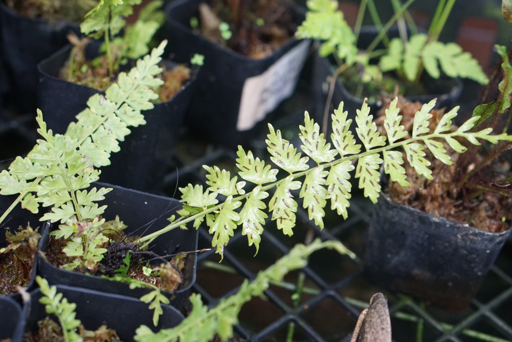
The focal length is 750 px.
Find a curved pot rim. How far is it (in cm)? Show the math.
Pixel: (63, 81)
Opposite edges: (37, 67), (191, 83)
Size in pixels = √((191 - 37)² + (83 - 67)²) = 155 px
Real size ≈ 8.1 cm
Distance = focal length · real size / size in pixels = 750 · 8.1 / 155 = 39.2 cm
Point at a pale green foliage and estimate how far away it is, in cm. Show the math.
Pixel: (431, 59)
Opposite edges: (383, 56), (481, 68)
Size in pixels = √((481 - 383)² + (68 - 56)²) = 99 px
Real size ≈ 5.7 cm
Distance = focal length · real size / size in pixels = 750 · 5.7 / 99 = 43.2 cm
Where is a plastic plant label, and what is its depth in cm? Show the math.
Pixel: (270, 87)
Opposite edges: (236, 128), (309, 41)
Size in pixels = √((309 - 236)² + (128 - 41)²) = 114 px
Real size ≈ 6.8 cm
Distance = focal length · real size / size in pixels = 750 · 6.8 / 114 = 44.7 cm
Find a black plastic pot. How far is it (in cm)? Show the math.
Pixel: (134, 219)
Opposite edges: (37, 267), (195, 230)
Size in pixels = √((195 - 37)² + (267 - 230)²) = 162 px
Real size ≈ 7.3 cm
Distance = focal length · real size / size in pixels = 750 · 7.3 / 162 = 33.8 cm
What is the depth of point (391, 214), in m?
0.362
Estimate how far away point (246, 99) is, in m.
0.431
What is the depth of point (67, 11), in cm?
43.0
